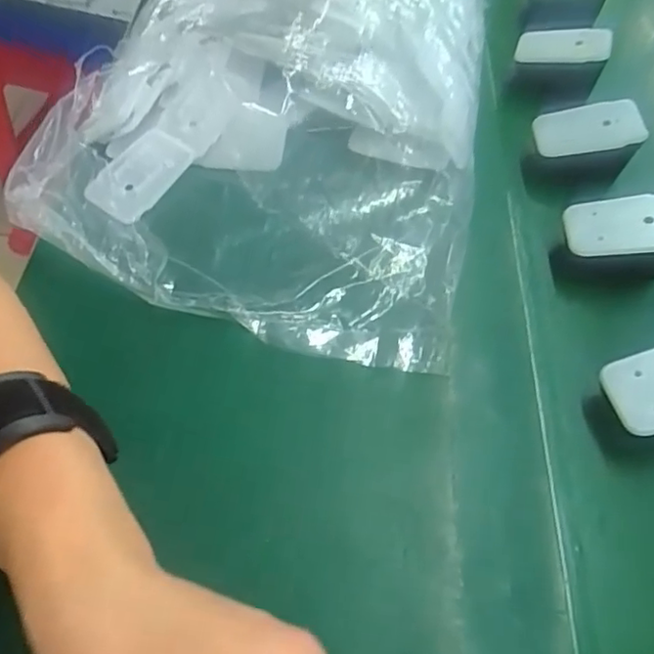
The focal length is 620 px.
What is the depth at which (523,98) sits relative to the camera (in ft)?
1.559

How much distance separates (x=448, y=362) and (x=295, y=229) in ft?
0.421

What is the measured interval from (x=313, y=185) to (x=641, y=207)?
202 millimetres

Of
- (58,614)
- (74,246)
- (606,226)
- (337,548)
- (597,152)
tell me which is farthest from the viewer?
(597,152)

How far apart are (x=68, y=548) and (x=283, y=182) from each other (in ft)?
0.923

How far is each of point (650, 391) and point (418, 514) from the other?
0.134 metres

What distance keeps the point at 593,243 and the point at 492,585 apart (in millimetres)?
211

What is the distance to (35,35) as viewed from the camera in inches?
32.69

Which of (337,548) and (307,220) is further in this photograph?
(307,220)

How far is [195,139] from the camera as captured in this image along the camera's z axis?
1.359 feet

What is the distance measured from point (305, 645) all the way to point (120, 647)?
0.168 ft

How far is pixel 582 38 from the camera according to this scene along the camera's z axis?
46.7cm

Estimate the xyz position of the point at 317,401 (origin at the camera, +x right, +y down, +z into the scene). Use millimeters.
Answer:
(-6, 40, 338)

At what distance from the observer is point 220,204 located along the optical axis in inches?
15.74

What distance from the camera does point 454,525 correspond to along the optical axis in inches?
11.54

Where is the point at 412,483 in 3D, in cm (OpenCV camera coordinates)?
(4.1, 7.6, 30.4)

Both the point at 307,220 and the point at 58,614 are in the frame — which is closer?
the point at 58,614

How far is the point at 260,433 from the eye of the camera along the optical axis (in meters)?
0.339

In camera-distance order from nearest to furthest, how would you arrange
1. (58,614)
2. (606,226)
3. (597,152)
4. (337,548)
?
(58,614)
(337,548)
(606,226)
(597,152)

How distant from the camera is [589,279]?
1.312 ft

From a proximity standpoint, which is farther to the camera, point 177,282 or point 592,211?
point 592,211

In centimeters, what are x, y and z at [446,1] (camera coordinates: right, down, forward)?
(8.5, -23.4, 44.6)

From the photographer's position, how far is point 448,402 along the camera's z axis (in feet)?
1.083
